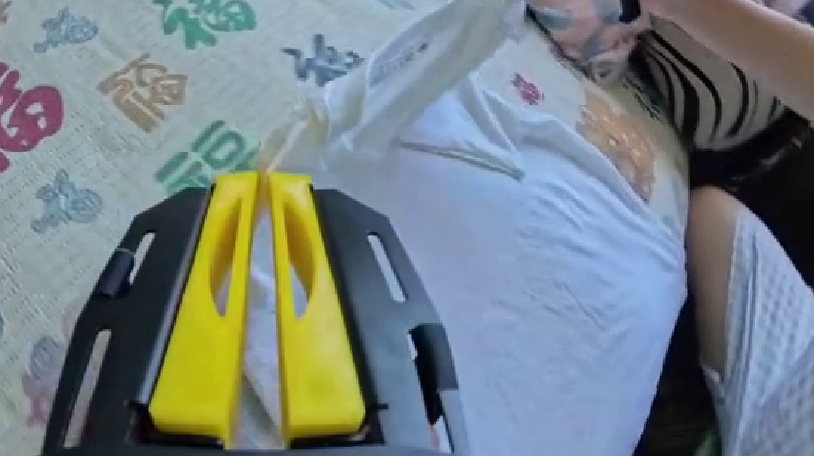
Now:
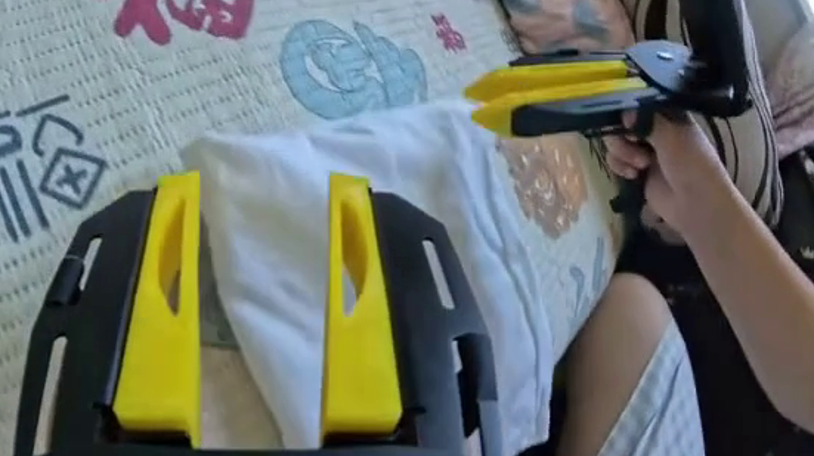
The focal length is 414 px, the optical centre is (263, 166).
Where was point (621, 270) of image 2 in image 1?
[693, 190]
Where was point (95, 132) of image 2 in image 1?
hidden
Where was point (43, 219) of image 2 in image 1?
hidden
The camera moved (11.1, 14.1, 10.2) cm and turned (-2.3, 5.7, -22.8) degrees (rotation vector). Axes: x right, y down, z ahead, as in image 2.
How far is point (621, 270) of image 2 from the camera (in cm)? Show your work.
Match in image 1: (693, 190)
Lens distortion: too large to triangulate
Estimated depth ~ 40.1 cm
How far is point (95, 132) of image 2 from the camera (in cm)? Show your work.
Match in image 1: hidden, so can't triangulate
Estimated depth ~ 19.8 cm
